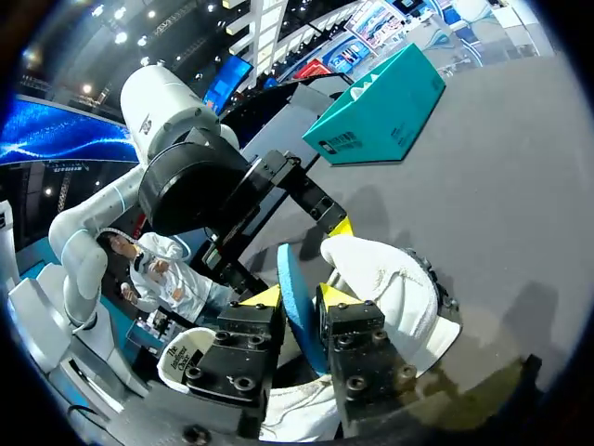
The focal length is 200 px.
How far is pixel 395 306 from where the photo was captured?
9.2 cm

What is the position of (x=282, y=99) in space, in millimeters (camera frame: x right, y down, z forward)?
(-253, -1565, 2360)

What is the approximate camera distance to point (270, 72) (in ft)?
16.290

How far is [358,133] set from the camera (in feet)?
1.158

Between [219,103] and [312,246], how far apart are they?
6.082 metres

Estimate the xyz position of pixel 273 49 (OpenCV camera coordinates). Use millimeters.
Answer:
(-881, -5213, 4568)

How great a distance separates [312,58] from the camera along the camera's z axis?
15.365 feet

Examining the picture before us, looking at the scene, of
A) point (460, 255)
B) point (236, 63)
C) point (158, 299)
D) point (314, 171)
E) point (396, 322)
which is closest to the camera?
point (396, 322)

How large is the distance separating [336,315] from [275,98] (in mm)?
2775

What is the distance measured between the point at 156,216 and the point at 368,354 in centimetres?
13.2

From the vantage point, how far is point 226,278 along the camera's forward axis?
0.586ft

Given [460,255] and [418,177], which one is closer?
[460,255]

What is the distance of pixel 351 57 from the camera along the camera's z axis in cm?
456.2

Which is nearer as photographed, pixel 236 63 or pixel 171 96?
pixel 171 96

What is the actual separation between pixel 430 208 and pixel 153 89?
365mm

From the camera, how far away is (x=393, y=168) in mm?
335

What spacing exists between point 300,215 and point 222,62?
619.6 cm

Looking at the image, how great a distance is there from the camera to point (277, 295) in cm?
9.7

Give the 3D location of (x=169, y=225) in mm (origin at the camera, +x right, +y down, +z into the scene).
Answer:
(-91, 7, 115)

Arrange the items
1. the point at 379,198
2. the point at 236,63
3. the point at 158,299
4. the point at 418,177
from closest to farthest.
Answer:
the point at 418,177 → the point at 379,198 → the point at 158,299 → the point at 236,63

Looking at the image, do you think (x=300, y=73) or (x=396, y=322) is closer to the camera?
(x=396, y=322)

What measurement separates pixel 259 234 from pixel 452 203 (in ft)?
2.643

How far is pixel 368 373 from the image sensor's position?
0.160 ft
